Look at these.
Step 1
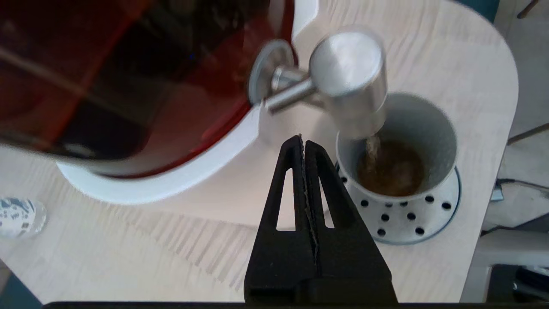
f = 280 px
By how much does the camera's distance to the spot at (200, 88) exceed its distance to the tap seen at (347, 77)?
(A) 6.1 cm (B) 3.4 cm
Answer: (B) 3.4 cm
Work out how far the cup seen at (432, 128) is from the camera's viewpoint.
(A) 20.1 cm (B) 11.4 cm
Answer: (A) 20.1 cm
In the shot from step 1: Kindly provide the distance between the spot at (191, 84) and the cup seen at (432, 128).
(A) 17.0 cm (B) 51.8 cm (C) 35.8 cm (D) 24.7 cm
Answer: (A) 17.0 cm
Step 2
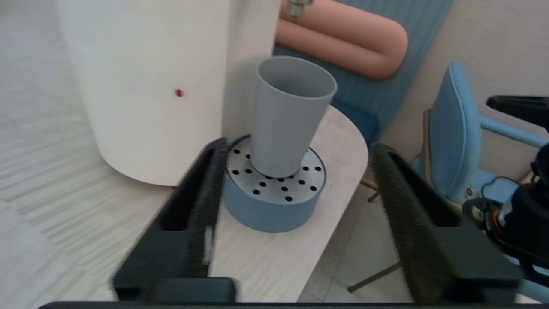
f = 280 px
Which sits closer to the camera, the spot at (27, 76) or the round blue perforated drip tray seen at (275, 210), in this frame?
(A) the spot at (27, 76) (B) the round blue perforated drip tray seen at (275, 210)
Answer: (B) the round blue perforated drip tray seen at (275, 210)
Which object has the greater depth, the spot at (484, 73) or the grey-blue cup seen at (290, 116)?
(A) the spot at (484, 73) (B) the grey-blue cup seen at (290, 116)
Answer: (A) the spot at (484, 73)
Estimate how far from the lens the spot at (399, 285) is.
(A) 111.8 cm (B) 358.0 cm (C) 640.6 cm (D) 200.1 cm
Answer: (A) 111.8 cm
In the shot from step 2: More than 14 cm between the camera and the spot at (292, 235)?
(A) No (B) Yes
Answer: (B) Yes
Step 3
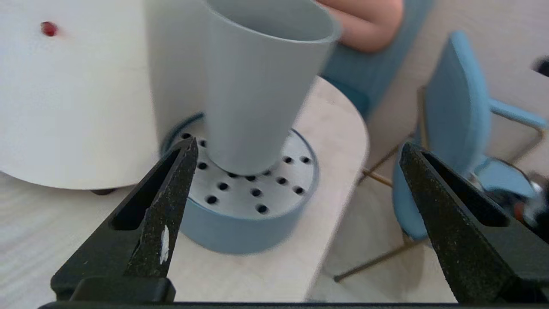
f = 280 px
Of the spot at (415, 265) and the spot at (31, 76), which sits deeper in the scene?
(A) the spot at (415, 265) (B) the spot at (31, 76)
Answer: (A) the spot at (415, 265)
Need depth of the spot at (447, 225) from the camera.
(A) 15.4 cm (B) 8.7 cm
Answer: (B) 8.7 cm
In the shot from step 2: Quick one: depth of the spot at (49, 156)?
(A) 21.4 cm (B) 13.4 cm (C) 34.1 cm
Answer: (C) 34.1 cm
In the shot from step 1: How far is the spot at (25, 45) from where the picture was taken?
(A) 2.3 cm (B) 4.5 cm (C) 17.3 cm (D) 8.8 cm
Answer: (D) 8.8 cm
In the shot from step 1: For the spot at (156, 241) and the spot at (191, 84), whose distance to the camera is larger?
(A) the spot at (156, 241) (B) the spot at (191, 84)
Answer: (A) the spot at (156, 241)
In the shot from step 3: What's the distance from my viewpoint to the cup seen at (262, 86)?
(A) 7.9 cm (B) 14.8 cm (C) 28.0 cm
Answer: (B) 14.8 cm
